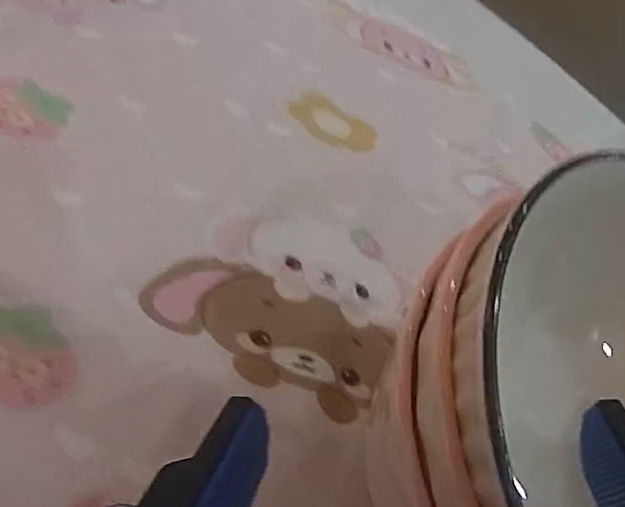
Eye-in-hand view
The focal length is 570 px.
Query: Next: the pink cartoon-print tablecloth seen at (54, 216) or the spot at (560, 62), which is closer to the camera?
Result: the pink cartoon-print tablecloth seen at (54, 216)
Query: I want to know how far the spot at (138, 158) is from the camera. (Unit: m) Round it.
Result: about 0.17 m
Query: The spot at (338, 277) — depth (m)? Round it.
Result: about 0.18 m
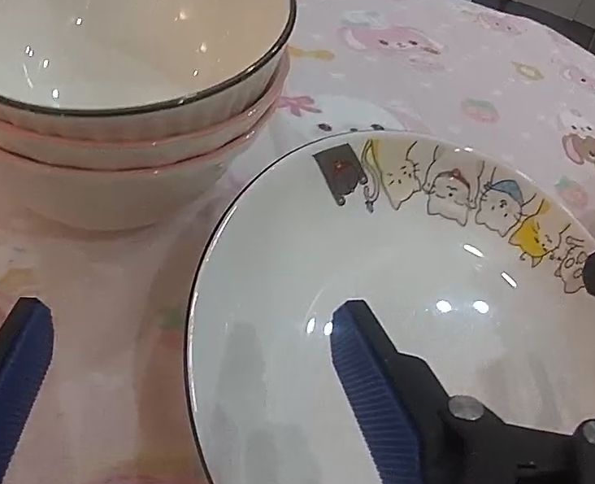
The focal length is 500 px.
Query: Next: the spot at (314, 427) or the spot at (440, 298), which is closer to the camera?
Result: the spot at (314, 427)
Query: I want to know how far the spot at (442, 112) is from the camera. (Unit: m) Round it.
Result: about 0.30 m
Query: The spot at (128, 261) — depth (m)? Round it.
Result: about 0.18 m
